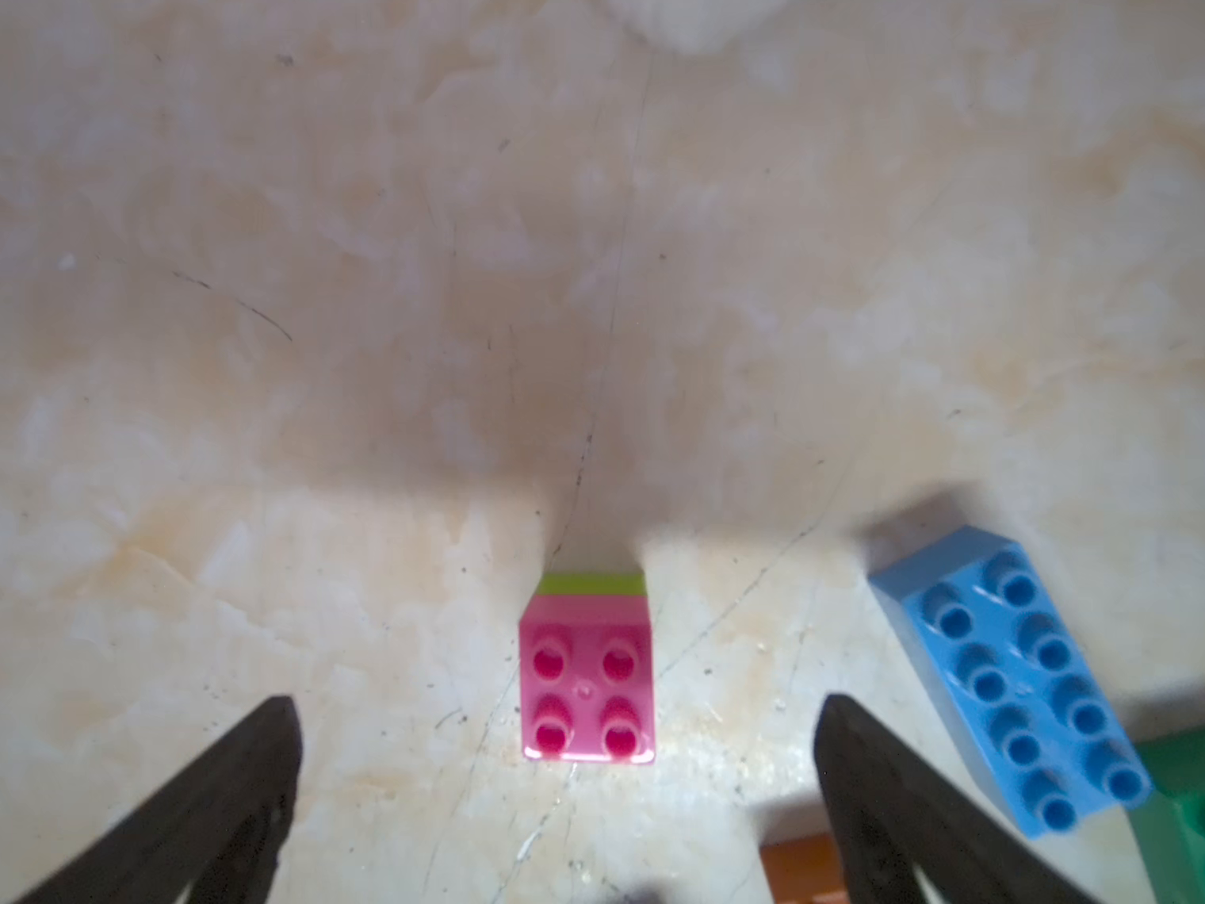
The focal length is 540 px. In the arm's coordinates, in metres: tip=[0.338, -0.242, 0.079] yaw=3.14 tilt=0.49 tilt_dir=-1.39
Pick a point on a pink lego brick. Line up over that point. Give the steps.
Pink lego brick: pixel (584, 637)
Spot straight below the gripper: (566, 656)
Gap right in the image ≈ 0.004 m
Gap up in the image ≈ 0.003 m
Image right, in the arm's axes = (cos(yaw), sin(yaw)) = (cos(3.14), sin(3.14)) = (-1.000, 0.002)
Image up, in the arm's axes = (-sin(yaw), cos(yaw)) = (-0.002, -1.000)
Move = gap right × image right + gap up × image up = 0.004 × (-1.000, 0.002) + 0.003 × (-0.002, -1.000) = (-0.004, -0.003) m
Goal = tip + move = (0.338, -0.242) + (-0.004, -0.003) = (0.334, -0.245) m
Length of the move = √((-0.004)² + (-0.003)²) = 0.005 m
Lined up before moving (within 0.02 m)? 0.005 < 0.02, so yes
